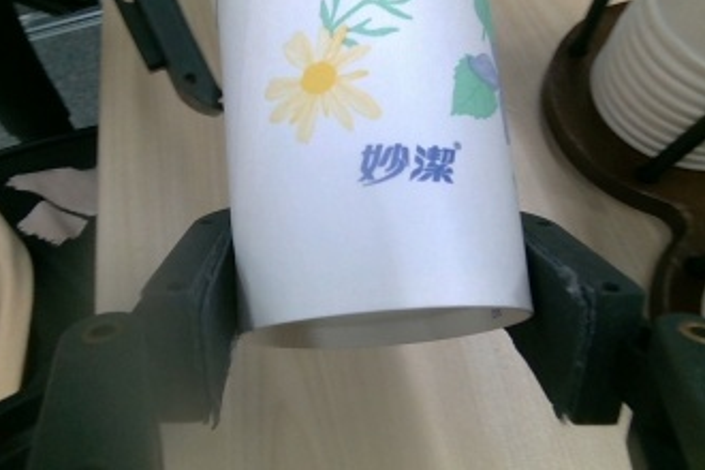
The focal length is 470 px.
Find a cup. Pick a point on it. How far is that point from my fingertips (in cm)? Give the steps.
Where the fingertips would meet: pixel (364, 240), depth ~ 11.2 cm
Cup: pixel (377, 218), depth ~ 6.1 cm
Ahead = object depth - fingertip depth = 6.1 - 11.2 = -5.1 cm
Right of the fingertips ~ -0.2 cm
Down from the fingertips ~ -0.6 cm
Distance = sqrt(ahead**2 + right**2 + down**2) = sqrt((-5.1)**2 + (-0.2)**2 + (-0.6)**2) = 5.1 cm
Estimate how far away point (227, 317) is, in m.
0.08
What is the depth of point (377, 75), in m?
0.06
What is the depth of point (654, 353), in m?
0.06
